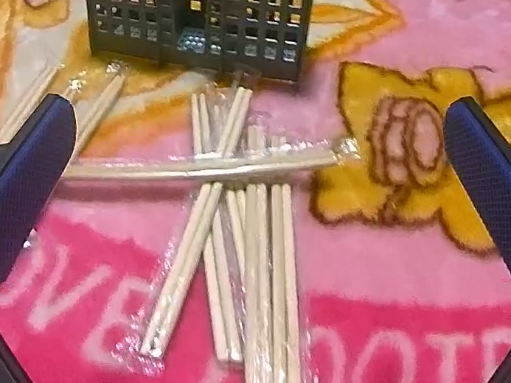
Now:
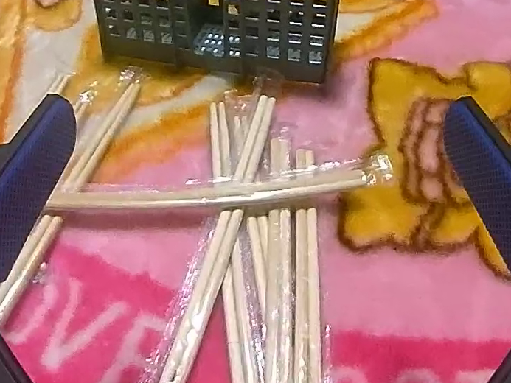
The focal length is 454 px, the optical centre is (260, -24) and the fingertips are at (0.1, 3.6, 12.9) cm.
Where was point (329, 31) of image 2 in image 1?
[303, 34]
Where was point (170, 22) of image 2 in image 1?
[157, 20]
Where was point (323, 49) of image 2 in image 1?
[297, 49]
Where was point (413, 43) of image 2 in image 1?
[380, 50]
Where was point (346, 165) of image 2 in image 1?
[318, 145]
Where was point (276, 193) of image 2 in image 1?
[254, 168]
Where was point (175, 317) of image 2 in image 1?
[158, 279]
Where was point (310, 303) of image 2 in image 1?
[286, 267]
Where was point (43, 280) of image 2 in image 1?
[31, 246]
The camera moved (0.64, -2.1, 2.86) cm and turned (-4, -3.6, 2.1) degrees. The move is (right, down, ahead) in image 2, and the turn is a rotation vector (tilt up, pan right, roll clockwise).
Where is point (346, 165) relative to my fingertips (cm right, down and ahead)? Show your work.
Match in image 1: (318, 145)
Lens distortion: noticeable, but triangulation still works here
With the camera's turn undone = (318, 145) rotated by (4, 3.6, -2.1) degrees = (351, 109)
Parallax in y = 109 - 165 = -56 px
Pixels from centre = 109 - (-24) = 133 px
Depth = (focal length * move down - pixels from centre * move ahead) / parallax = (454 * (-2.1) - 133 * 2.86) / (-56) = (-953.4 - 380.38) / (-56) = -1333.78 / (-56) = 23.8 cm
Right of the camera ~ 4.9 cm
Down from the camera ~ 10.7 cm
Offset = (right, down, depth) - fingertips = (4.9, 10.7, 23.8) - (0.1, 3.6, 12.9) = (4.8, 7.1, 10.9) cm
Between the fingers? no
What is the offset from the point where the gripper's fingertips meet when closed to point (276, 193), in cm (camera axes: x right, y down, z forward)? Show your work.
Match in image 1: (254, 168)
Lens distortion: too large to triangulate
Depth by eye ~ 20.8 cm
Right of the camera ~ 0.8 cm
Down from the camera ~ 10.9 cm
Offset = (right, down, depth) - fingertips = (0.8, 10.9, 20.8) - (0.1, 3.6, 12.9) = (0.7, 7.3, 7.9) cm
Between the fingers? no
